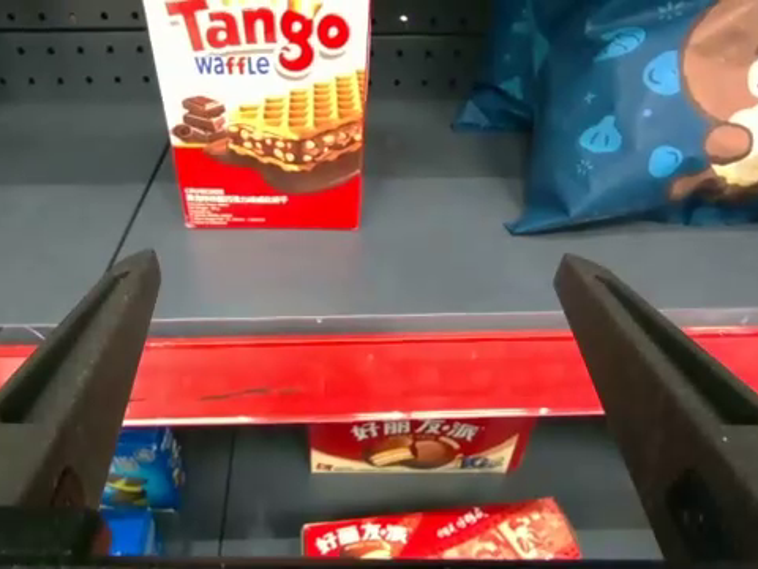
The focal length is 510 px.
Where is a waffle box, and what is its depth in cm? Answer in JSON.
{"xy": [261, 60], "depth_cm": 22.9}
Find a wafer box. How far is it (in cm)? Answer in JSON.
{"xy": [521, 530], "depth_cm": 45.8}
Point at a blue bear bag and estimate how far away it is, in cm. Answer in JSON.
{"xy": [682, 94], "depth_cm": 23.7}
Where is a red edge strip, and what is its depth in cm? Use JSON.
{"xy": [479, 373], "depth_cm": 22.9}
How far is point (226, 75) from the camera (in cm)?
23.4
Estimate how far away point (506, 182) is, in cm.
32.5
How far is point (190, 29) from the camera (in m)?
0.223
